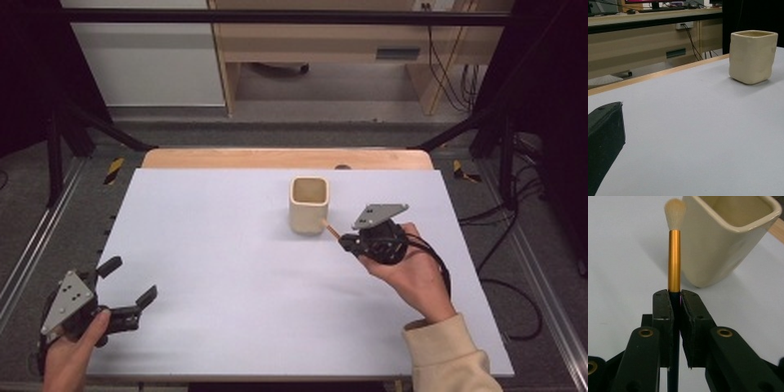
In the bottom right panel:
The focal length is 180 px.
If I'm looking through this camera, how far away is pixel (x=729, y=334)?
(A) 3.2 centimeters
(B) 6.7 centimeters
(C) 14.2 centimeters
B
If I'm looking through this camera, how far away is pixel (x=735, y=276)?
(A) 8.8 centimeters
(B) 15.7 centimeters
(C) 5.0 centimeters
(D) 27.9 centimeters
D
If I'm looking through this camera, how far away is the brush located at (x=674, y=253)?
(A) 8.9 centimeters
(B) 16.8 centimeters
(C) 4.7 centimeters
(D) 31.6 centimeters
A
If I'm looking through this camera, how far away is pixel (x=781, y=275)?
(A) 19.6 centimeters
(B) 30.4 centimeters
B
